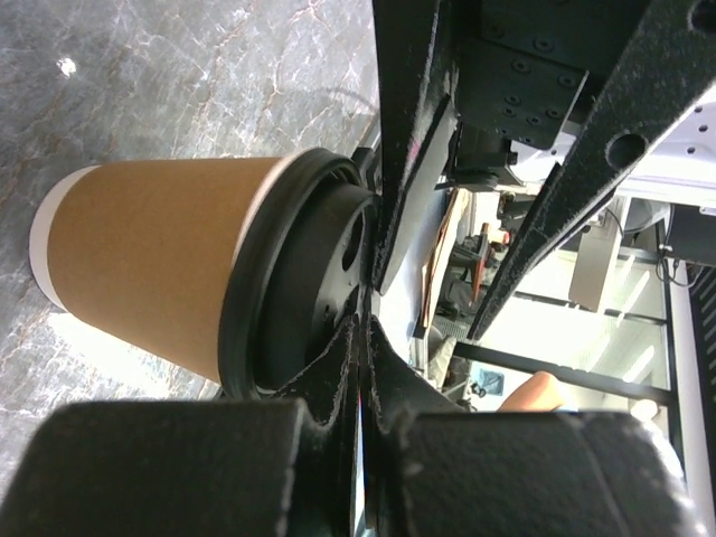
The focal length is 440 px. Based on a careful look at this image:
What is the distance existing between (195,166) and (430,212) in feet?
2.289

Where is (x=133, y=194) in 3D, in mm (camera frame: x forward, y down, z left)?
(128, -22, 68)

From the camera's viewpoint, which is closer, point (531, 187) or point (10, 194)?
point (10, 194)

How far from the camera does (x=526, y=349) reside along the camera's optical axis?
4274 mm

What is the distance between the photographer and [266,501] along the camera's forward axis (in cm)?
3.0

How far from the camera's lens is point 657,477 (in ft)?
0.100

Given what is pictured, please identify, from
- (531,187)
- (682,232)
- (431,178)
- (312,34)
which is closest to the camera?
(431,178)

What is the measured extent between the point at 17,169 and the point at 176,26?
0.093 metres

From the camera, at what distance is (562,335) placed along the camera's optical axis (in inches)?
165.37

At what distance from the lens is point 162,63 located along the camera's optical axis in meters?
0.185

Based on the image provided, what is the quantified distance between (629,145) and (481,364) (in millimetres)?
4714

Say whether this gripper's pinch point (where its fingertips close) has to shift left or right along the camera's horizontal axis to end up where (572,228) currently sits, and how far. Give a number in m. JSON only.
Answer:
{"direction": "right", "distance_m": 0.064}

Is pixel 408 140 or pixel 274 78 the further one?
pixel 274 78

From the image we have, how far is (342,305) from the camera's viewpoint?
0.136 meters

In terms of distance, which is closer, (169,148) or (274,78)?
(169,148)

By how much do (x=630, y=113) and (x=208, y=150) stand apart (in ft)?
0.619

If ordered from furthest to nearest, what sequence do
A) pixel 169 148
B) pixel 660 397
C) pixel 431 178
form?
pixel 660 397
pixel 169 148
pixel 431 178

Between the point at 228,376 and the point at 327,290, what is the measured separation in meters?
0.034

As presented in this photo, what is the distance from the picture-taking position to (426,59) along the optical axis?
0.117 meters

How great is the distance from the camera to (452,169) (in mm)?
496

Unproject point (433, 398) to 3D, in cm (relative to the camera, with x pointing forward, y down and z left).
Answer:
(7.9, 2.3, -1.2)

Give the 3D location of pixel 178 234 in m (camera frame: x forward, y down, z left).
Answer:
(0.116, -0.009, 0.049)

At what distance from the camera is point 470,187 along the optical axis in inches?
19.79

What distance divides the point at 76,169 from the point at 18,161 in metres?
0.020

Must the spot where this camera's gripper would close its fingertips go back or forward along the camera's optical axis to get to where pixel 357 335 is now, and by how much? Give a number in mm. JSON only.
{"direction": "back", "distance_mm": 27}

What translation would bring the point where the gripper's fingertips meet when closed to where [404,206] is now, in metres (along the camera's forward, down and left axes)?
(-0.003, -0.040, -0.015)

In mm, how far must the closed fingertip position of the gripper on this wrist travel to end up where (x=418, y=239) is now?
629
